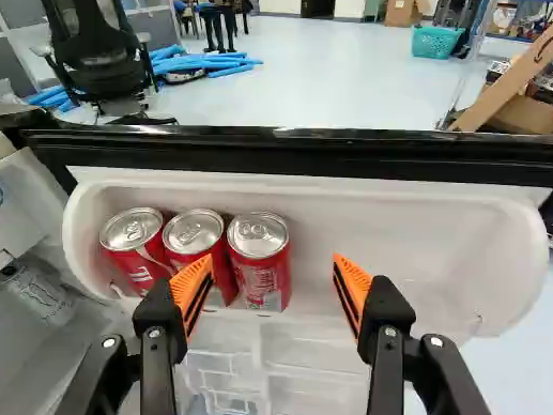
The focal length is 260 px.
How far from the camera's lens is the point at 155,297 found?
126mm

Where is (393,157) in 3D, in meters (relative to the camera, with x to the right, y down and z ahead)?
(0.085, -0.037, 0.191)

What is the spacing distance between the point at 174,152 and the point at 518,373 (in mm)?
1157

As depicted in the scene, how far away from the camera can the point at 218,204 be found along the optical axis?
23.6cm

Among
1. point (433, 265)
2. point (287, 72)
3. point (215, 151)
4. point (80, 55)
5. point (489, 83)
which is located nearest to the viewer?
point (215, 151)

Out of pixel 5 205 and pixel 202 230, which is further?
pixel 5 205

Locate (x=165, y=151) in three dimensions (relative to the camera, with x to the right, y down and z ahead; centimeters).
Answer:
(-9.1, -4.6, 20.9)

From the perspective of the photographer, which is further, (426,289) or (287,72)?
(287,72)

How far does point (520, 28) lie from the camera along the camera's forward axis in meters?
3.05

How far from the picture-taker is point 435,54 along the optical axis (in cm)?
327.7

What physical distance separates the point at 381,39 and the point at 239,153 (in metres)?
5.20

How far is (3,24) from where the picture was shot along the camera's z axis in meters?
2.03

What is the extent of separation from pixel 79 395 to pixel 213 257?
0.13m

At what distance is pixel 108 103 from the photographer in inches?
68.48

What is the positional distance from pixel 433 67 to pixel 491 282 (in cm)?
371.3

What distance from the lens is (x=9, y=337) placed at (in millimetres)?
425

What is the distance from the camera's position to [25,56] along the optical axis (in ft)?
7.30

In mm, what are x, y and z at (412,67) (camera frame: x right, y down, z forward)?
(1602, -1649, 3094)

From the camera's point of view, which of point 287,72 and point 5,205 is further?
point 287,72

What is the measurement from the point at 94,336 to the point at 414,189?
0.62m

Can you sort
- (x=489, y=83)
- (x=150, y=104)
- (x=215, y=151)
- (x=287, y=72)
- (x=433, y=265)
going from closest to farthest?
(x=215, y=151), (x=433, y=265), (x=489, y=83), (x=150, y=104), (x=287, y=72)

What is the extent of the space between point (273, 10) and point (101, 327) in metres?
7.62

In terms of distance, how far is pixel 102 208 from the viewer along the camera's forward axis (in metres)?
0.23
